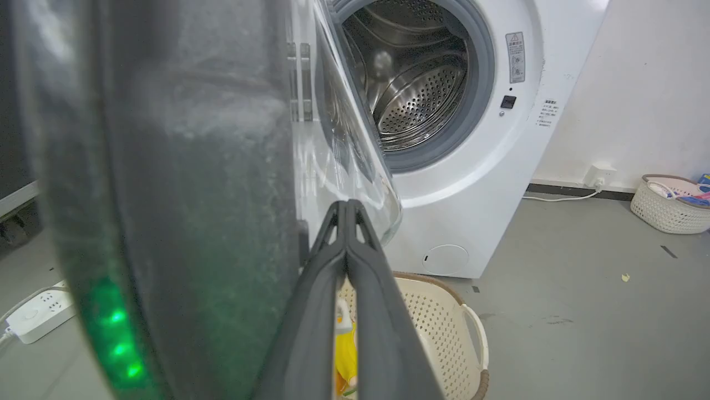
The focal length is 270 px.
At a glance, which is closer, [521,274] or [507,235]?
[521,274]

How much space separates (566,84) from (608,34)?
2.367ft

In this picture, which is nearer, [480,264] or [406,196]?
[406,196]

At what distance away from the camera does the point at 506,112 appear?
0.495 meters

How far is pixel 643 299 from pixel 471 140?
756 millimetres

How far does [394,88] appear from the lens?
32.77 inches

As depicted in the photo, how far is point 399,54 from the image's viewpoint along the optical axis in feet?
2.583

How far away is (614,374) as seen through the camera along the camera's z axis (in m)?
0.554

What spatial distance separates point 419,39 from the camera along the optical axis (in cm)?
75.4

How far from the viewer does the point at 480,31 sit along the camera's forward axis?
427 millimetres

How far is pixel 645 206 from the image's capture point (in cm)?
104.3

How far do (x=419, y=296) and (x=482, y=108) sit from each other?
0.396 metres

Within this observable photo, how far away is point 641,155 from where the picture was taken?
106.5 cm

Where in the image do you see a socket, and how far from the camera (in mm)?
(599, 173), 1086 mm

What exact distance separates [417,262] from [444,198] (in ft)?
0.664

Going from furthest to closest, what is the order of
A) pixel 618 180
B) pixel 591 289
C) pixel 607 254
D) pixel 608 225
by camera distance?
1. pixel 618 180
2. pixel 608 225
3. pixel 607 254
4. pixel 591 289

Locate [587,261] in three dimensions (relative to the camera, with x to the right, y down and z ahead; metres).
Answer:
(0.762, 0.224, 0.844)

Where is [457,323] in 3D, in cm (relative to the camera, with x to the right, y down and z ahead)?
(19.9, 24.8, 50.6)
